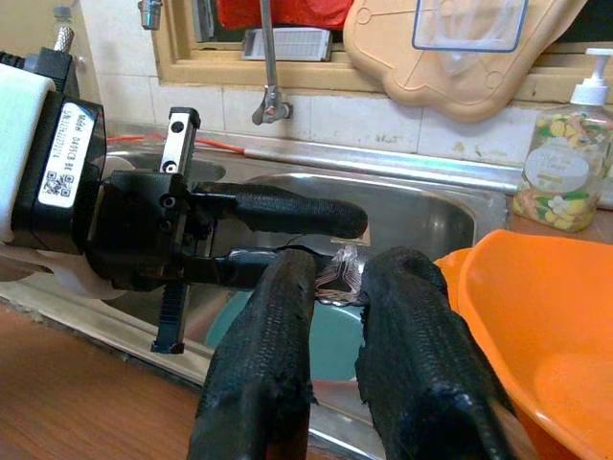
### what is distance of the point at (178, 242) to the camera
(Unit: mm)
158

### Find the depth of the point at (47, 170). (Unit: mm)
106

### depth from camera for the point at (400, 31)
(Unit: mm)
548

